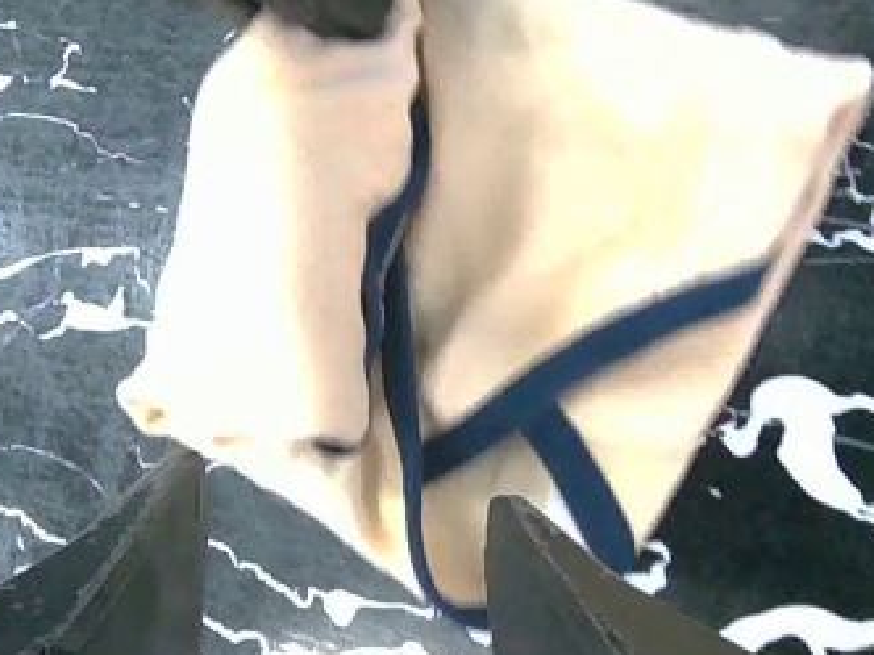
fingertips—the underwear @ 577,217 distance? Write numbers in words.
=> seven centimetres
